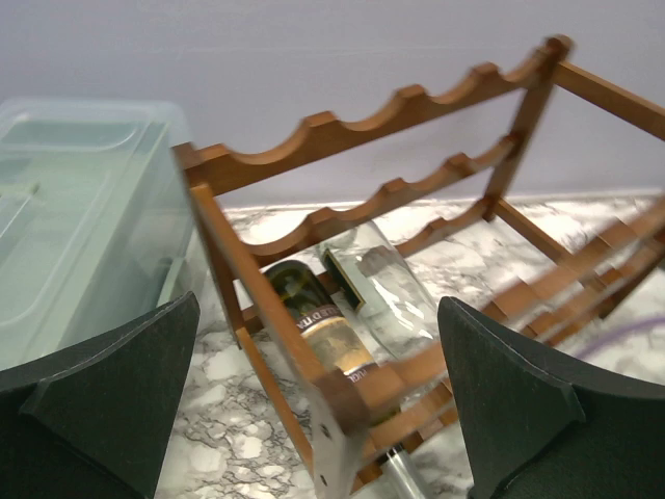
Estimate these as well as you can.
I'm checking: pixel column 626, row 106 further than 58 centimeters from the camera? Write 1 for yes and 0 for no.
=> 0
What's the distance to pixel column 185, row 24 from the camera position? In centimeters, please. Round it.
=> 44 centimeters
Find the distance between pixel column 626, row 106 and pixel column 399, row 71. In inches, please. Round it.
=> 10 inches
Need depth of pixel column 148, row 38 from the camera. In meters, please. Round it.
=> 0.45 meters
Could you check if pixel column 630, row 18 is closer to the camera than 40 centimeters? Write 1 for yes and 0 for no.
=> 0
